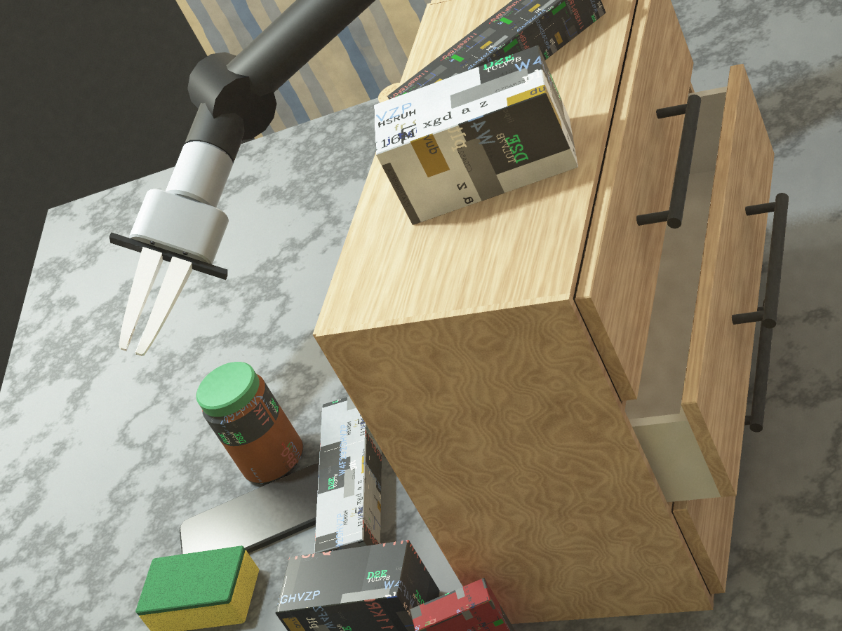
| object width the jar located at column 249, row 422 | 0.07m. |
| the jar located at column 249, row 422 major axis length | 0.13m. |
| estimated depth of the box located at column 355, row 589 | 1.54m. |
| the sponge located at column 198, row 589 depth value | 1.67m. |
